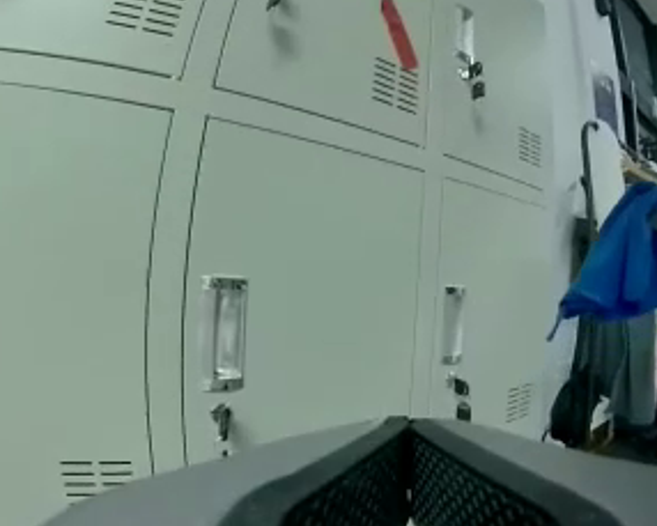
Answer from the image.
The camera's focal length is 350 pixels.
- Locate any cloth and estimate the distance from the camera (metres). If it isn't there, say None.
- [621, 256], 0.26 meters
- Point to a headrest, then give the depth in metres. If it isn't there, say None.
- None
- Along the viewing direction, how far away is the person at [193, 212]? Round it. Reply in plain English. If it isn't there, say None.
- None
